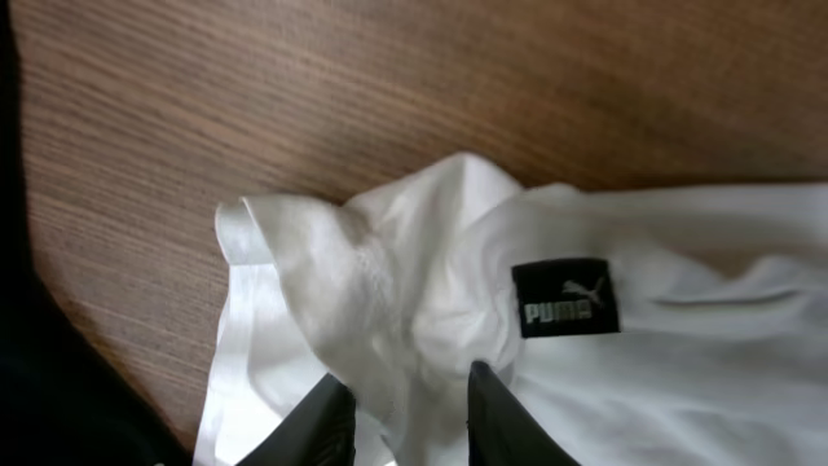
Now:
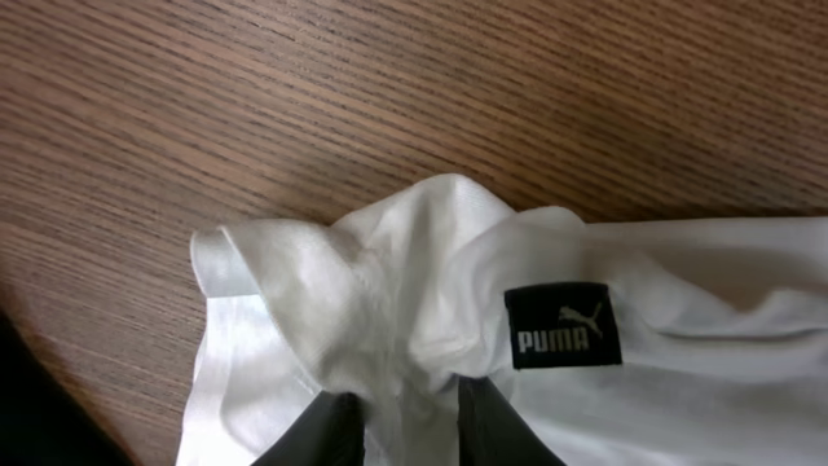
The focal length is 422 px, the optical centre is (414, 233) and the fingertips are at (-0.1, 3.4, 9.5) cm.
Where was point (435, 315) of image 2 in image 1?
[445, 289]
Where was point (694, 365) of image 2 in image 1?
[686, 327]
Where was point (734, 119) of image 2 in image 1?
[730, 92]
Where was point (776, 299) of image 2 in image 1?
[763, 266]
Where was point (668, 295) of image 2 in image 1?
[662, 268]
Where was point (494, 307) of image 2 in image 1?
[502, 281]
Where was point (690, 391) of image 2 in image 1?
[684, 351]
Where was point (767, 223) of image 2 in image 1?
[759, 189]
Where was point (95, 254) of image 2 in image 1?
[123, 223]
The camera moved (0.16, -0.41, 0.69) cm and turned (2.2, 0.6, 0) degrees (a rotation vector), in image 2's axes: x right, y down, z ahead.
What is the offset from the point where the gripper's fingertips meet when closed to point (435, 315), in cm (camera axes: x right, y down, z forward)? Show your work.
In image 1: (445, 289)
Lens distortion: small
Without the rotation = (445, 289) rotated by (-2.2, -0.6, 0) degrees = (441, 306)
Parallax in y = 306 - 315 = -9 px, too small to triangulate
Estimated depth: about 10.1 cm
Right of the camera = (x - centre x) * depth / focal length = (435 - 414) * 10.1 / 422 = 0.5 cm
Down from the camera = (y - centre y) * depth / focal length = (315 - 233) * 10.1 / 422 = 2.0 cm
Offset = (right, down, depth) - fingertips = (0.5, 2.0, 10.1) - (-0.1, 3.4, 9.5) = (0.6, -1.4, 0.6) cm
Between the fingers? maybe
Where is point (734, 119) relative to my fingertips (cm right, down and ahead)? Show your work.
In image 1: (730, 92)
Lens distortion: small
Without the rotation = (730, 92) rotated by (-2.2, -0.6, 0) degrees = (719, 111)
Parallax in x = 719 - 734 = -15 px
Pixels from centre = 719 - 414 = 305 px
Depth = (focal length * move right - pixels from centre * move ahead) / parallax = (422 * 0.16 - 305 * 0.69) / (-15) = (67.52 - 210.45) / (-15) = -142.93 / (-15) = 9.5 cm
Right of the camera = (x - centre x) * depth / focal length = (734 - 414) * 9.5 / 422 = 7.2 cm
Down from the camera = (y - centre y) * depth / focal length = (119 - 233) * 9.5 / 422 = -2.6 cm
Offset = (right, down, depth) - fingertips = (7.2, -2.6, 9.5) - (-0.1, 3.4, 9.5) = (7.3, -6.0, 0.0) cm
Between the fingers? no
